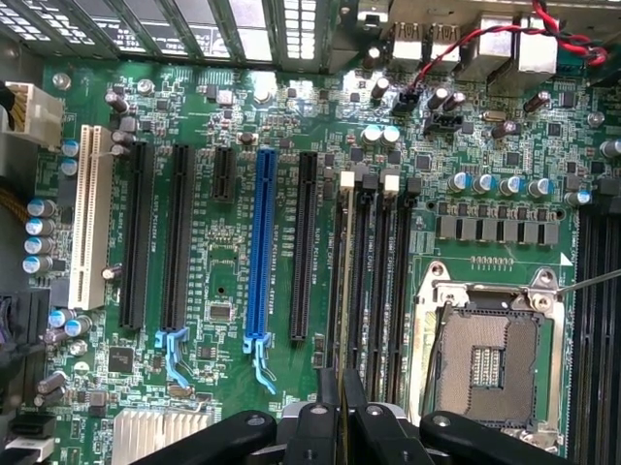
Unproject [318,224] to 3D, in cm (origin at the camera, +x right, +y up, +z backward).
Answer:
(0.5, 0.6, -19.2)

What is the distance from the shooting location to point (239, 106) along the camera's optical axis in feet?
0.633

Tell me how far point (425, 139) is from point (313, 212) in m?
0.068

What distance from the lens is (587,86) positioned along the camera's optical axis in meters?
0.196

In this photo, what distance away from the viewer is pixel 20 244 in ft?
0.606

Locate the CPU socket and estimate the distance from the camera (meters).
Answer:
(490, 354), 0.191 meters

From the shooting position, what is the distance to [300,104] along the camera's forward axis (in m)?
0.193

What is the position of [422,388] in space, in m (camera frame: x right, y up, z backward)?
(0.056, -0.076, -0.190)

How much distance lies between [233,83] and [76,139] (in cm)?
8.4

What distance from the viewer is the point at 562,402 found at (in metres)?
0.192

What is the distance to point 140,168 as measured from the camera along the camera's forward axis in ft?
0.607

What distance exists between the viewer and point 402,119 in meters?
0.194

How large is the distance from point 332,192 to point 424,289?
0.067m

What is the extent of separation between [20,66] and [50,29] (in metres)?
0.032

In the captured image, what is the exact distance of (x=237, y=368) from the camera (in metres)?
0.190
